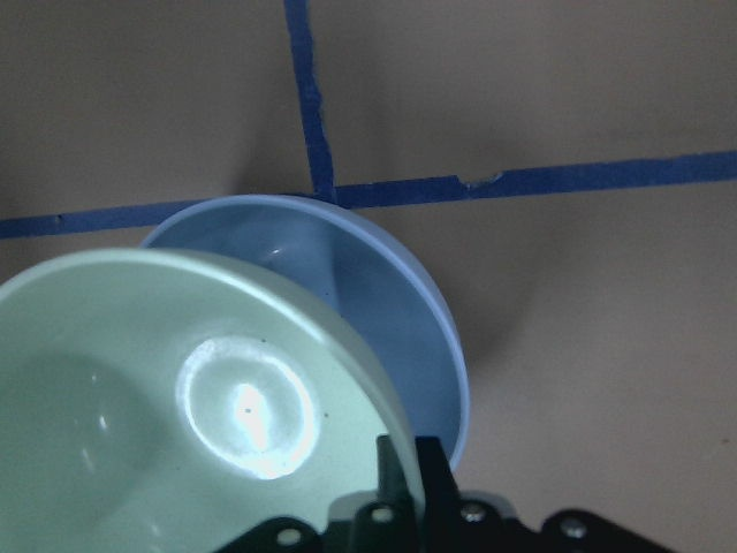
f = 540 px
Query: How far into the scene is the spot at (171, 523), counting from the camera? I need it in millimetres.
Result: 189mm
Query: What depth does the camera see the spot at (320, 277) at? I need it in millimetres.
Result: 219mm
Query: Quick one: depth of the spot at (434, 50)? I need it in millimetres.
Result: 189mm
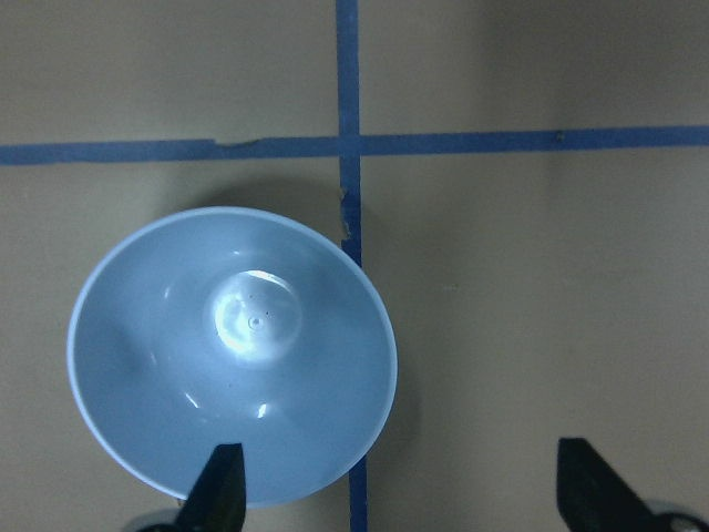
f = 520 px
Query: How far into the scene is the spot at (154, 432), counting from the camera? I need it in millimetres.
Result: 242mm
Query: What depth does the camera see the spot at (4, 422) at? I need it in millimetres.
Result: 300mm
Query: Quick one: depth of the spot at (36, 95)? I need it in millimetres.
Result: 254mm
